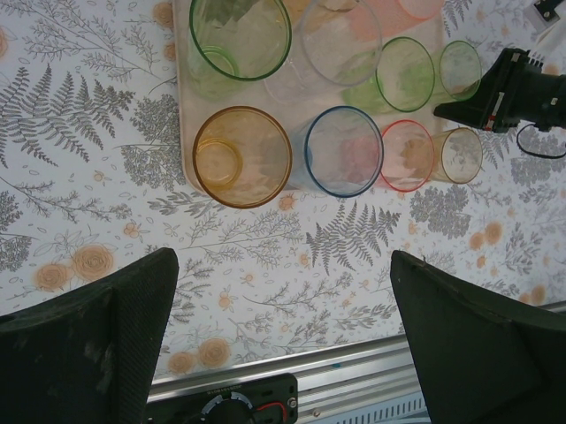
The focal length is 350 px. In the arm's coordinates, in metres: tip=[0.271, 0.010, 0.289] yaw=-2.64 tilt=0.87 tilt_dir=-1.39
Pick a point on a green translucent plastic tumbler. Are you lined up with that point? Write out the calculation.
Green translucent plastic tumbler: at (240, 37)
Spot straight below the gripper: (201, 215)
Offset right in the image ≈ 0.033 m
Offset up in the image ≈ 0.186 m
Image right, in the arm's axes = (cos(yaw), sin(yaw)) = (cos(-2.64), sin(-2.64)) = (-0.877, -0.481)
Image up, in the arm's axes = (-sin(yaw), cos(yaw)) = (0.481, -0.877)
Move = offset right × image right + offset up × image up = 0.033 × (-0.877, -0.481) + 0.186 × (0.481, -0.877) = (0.061, -0.179) m
New position = tip + move = (0.271, 0.010) + (0.061, -0.179) = (0.332, -0.169) m
Length of the move = √(0.061² + (-0.179)²) = 0.189 m
Lined up (within 0.02 m)? 0.189 ≥ 0.02, so no
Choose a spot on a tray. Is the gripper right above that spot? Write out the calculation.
Tray: at (197, 109)
Spot straight below the gripper: (201, 215)
Offset right in the image ≈ -0.005 m
Offset up in the image ≈ 0.122 m
Image right, in the arm's axes = (cos(yaw), sin(yaw)) = (cos(-2.64), sin(-2.64)) = (-0.877, -0.481)
Image up, in the arm's axes = (-sin(yaw), cos(yaw)) = (0.481, -0.877)
Move = offset right × image right + offset up × image up = -0.005 × (-0.877, -0.481) + 0.122 × (0.481, -0.877) = (0.063, -0.105) m
New position = tip + move = (0.271, 0.010) + (0.063, -0.105) = (0.334, -0.095) m
Length of the move = √(0.063² + (-0.105)²) = 0.122 m
Lined up (within 0.02 m)? 0.122 ≥ 0.02, so no
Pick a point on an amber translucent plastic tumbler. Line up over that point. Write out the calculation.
Amber translucent plastic tumbler: at (242, 156)
Spot straight below the gripper: (201, 215)
Offset right in the image ≈ 0.045 m
Offset up in the image ≈ 0.069 m
Image right, in the arm's axes = (cos(yaw), sin(yaw)) = (cos(-2.64), sin(-2.64)) = (-0.877, -0.481)
Image up, in the arm's axes = (-sin(yaw), cos(yaw)) = (0.481, -0.877)
Move = offset right × image right + offset up × image up = 0.045 × (-0.877, -0.481) + 0.069 × (0.481, -0.877) = (-0.006, -0.082) m
New position = tip + move = (0.271, 0.010) + (-0.006, -0.082) = (0.265, -0.072) m
Length of the move = √((-0.006)² + (-0.082)²) = 0.082 m
Lined up before the move (within 0.02 m)? 0.082 ≥ 0.02, so no
